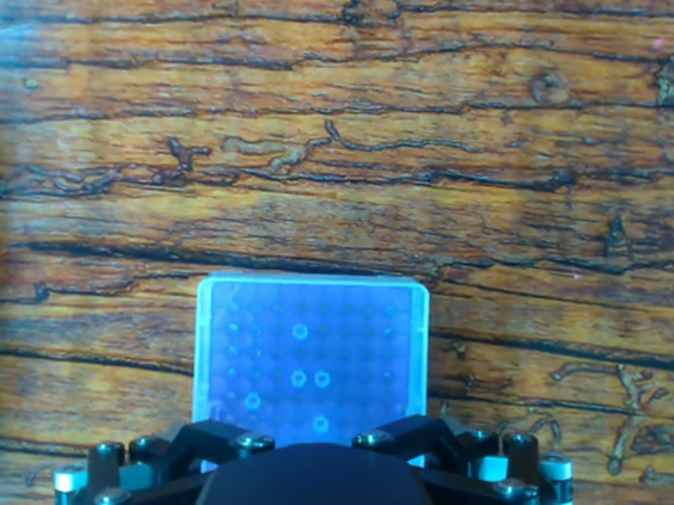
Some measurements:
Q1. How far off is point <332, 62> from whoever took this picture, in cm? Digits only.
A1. 29.3

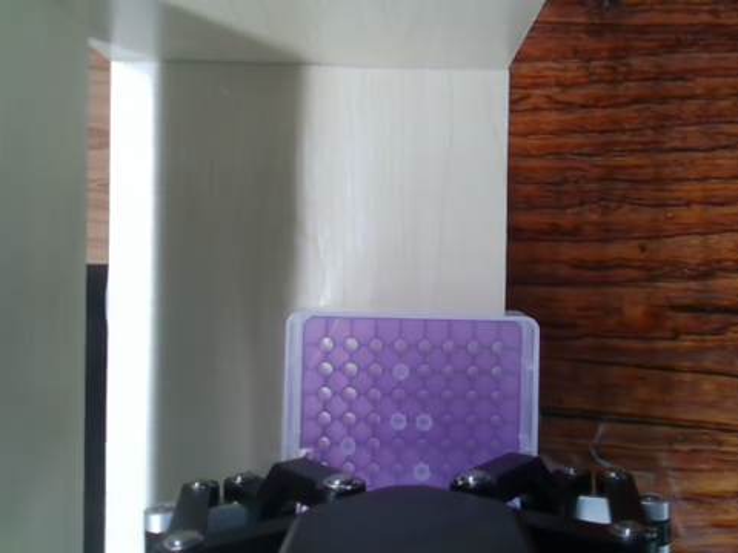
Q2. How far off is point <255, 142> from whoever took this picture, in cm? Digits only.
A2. 29.8

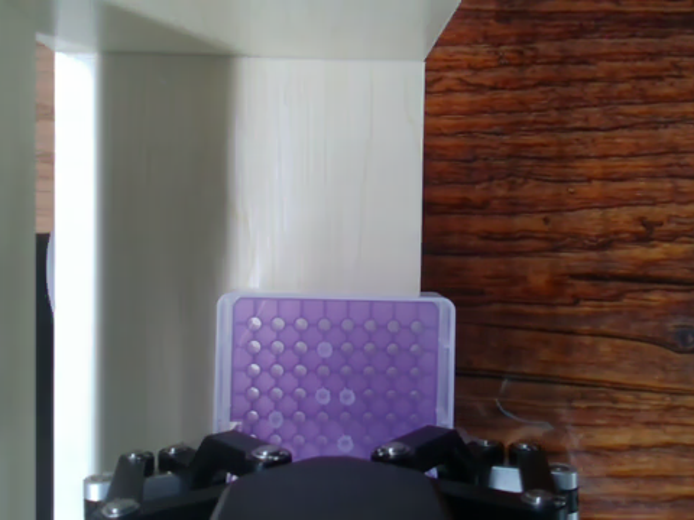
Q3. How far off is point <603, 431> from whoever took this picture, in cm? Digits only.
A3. 58.3

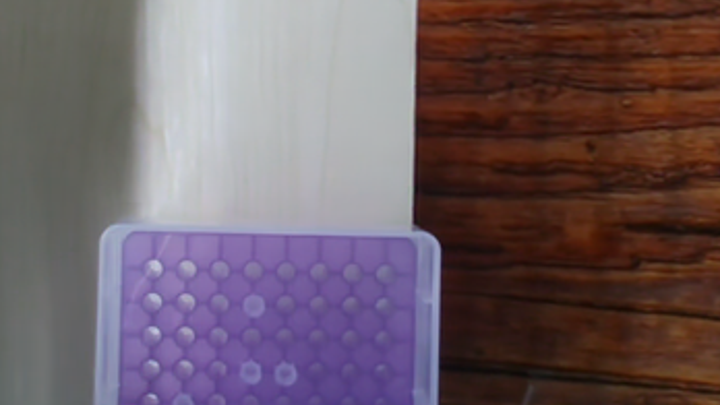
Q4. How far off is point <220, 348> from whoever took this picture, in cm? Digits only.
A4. 24.0

